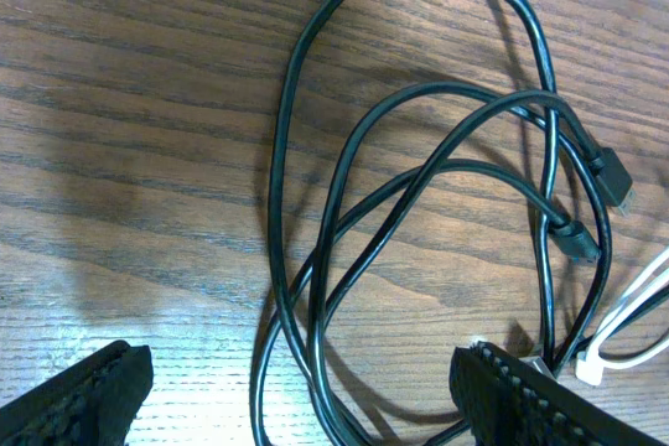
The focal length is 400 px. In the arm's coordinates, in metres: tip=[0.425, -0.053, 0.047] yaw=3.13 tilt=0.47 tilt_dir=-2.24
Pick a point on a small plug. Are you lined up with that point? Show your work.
Small plug: at (613, 179)
Going straight down, the gripper lands at: (257, 302)
Error right in the image ≈ 0.155 m
Error up in the image ≈ 0.048 m
Image right, in the arm's axes = (cos(yaw), sin(yaw)) = (cos(3.13), sin(3.13)) = (-1.000, 0.012)
Image up, in the arm's axes = (-sin(yaw), cos(yaw)) = (-0.012, -1.000)
Move = error right · image right + error up · image up = 0.155 · (-1.000, 0.012) + 0.048 · (-0.012, -1.000) = (-0.156, -0.046) m
Target = tip + move = (0.425, -0.053) + (-0.156, -0.046) = (0.269, -0.099) m
Length of the move = √((-0.156)² + (-0.046)²) = 0.163 m
Lined up (within 0.02 m)? 0.163 ≥ 0.02, so no
